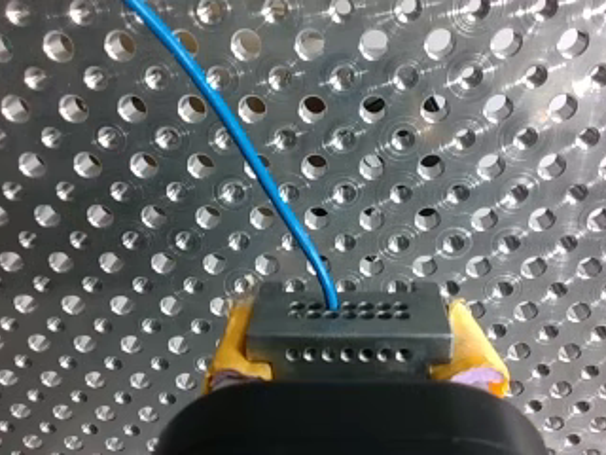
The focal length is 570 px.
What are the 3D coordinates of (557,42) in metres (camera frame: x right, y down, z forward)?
(0.078, -0.056, 0.172)

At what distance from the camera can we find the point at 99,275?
23.0cm

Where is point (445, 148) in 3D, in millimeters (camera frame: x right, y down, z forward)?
(48, -27, 191)

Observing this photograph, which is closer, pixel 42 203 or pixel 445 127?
pixel 445 127

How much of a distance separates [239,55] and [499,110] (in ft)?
0.28

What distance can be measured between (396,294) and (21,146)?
0.494 feet

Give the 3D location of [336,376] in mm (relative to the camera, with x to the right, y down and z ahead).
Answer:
(7, 30, 116)

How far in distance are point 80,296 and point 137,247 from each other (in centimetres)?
3.6

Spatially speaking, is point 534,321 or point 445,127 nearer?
point 445,127

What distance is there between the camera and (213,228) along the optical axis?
215 millimetres

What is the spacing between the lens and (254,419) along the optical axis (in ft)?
0.26

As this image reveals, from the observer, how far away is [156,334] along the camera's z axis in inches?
9.52

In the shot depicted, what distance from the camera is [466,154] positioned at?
0.19m

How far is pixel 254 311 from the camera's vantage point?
0.401 feet

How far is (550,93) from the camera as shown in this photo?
0.587 ft

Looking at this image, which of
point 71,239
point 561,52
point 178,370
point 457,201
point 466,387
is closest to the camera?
point 466,387

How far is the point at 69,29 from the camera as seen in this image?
0.19 m

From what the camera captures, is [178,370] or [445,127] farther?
[178,370]

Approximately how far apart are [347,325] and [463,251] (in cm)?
10.6

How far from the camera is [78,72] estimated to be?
0.19 metres

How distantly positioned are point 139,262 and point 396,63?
122mm

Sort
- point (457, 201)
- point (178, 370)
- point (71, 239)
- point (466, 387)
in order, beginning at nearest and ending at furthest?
point (466, 387), point (457, 201), point (71, 239), point (178, 370)

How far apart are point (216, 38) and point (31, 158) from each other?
0.08 m
